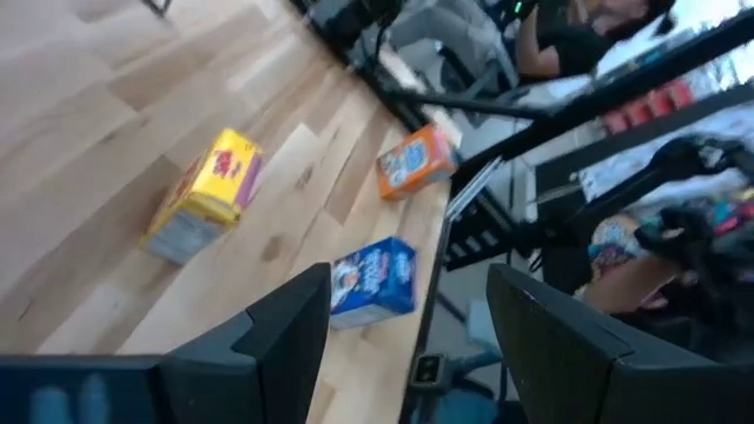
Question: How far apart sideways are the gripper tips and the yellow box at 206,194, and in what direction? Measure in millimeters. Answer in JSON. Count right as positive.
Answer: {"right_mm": -136}

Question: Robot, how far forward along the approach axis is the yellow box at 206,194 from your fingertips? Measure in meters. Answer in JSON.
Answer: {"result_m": 0.167}

